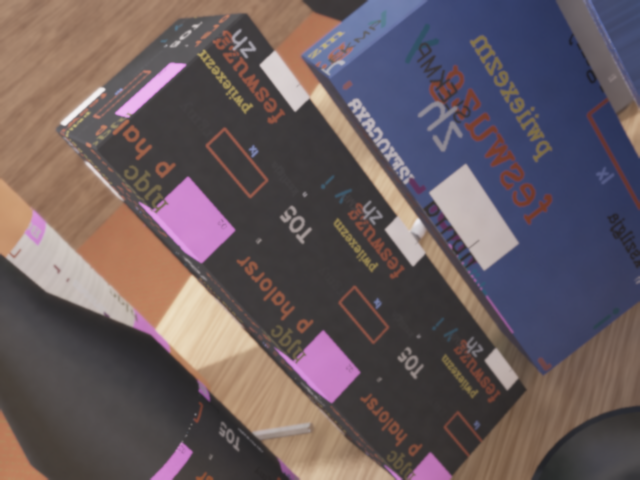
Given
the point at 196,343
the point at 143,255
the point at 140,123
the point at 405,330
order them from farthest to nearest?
1. the point at 143,255
2. the point at 196,343
3. the point at 405,330
4. the point at 140,123

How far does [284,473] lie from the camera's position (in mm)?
329

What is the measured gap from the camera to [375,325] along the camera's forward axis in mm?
328

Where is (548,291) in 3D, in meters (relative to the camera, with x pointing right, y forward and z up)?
(0.096, 0.356, -0.022)

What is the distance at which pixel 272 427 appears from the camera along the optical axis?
46.4 centimetres

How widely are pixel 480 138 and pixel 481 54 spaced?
3.2 cm

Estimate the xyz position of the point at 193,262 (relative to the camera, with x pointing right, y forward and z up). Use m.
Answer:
(-0.047, 0.311, -0.008)

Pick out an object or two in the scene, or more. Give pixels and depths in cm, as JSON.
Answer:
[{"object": "box", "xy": [295, 243], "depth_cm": 30.5}]

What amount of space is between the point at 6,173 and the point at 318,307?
3.712m

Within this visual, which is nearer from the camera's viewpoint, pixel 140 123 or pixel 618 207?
pixel 140 123

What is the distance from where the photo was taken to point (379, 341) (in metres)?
0.330

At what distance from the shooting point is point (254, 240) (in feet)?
0.974

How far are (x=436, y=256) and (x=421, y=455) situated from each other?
0.161m

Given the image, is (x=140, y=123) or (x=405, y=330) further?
(x=405, y=330)

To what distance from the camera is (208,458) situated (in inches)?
11.63

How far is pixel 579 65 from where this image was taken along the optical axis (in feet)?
1.048

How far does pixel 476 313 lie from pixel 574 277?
0.270 ft

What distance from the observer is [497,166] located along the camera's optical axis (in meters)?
0.327
